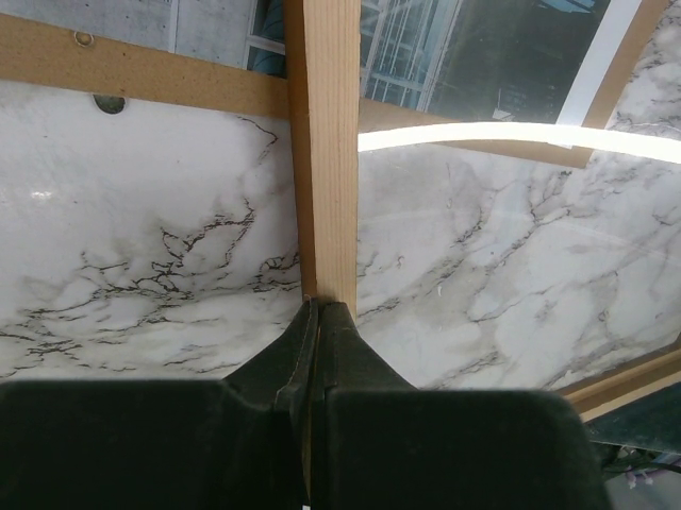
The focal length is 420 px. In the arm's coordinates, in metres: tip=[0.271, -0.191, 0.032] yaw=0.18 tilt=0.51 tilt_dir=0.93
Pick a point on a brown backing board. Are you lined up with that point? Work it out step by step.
Brown backing board: pixel (40, 53)
Where the gripper would land: (307, 283)
Error right in the picture ≈ -0.063 m
Error up in the picture ≈ 0.085 m
Picture right, in the arm's axes = (cos(yaw), sin(yaw)) = (cos(0.18), sin(0.18)) = (0.984, 0.179)
Picture up, in the arm's axes = (-sin(yaw), cos(yaw)) = (-0.179, 0.984)
Move = error right × picture right + error up × picture up = -0.063 × (0.984, 0.179) + 0.085 × (-0.179, 0.984) = (-0.077, 0.072) m
Goal = tip + move = (0.271, -0.191) + (-0.077, 0.072) = (0.194, -0.119) m
Distance to move = √((-0.077)² + 0.072²) = 0.105 m
Lined up (within 0.02 m)? 0.105 ≥ 0.02, so no
